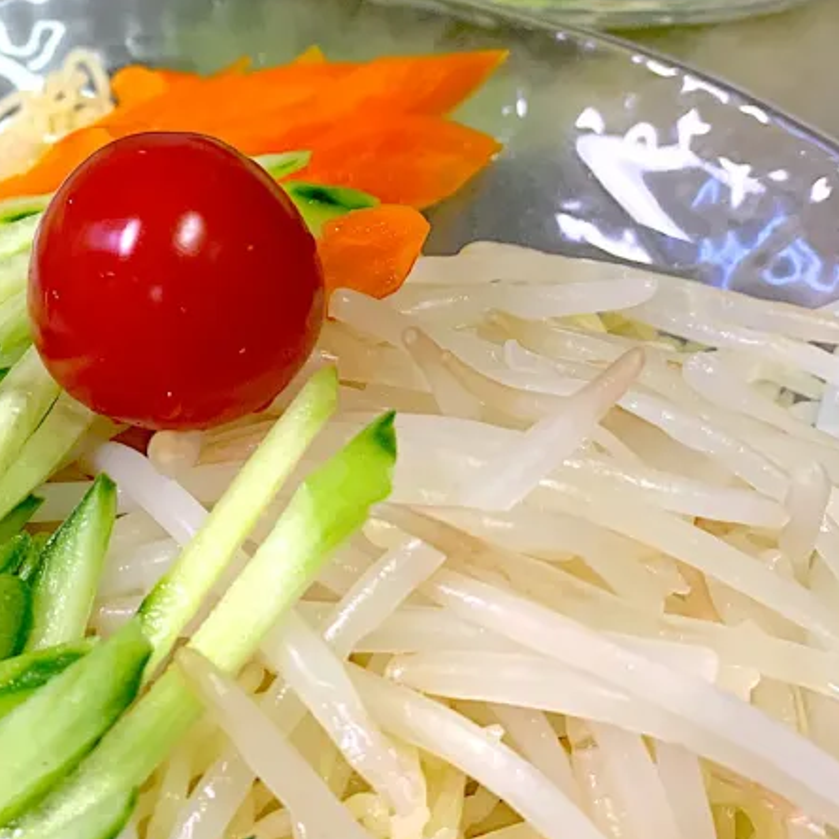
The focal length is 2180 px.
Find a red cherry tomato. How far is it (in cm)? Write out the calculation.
Location: (172, 283)
Endpoints: (89, 159), (259, 408)
Size in the image = √((259 − 89)² + (408 − 159)²) = 301 px
Actual size ≈ 2.6 cm
Distance = focal length × actual size ÷ size in the image = 2180 × 2.6 ÷ 301 = 18.8 cm
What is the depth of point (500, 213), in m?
0.249
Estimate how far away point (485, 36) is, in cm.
25.6
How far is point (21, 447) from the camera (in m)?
0.192
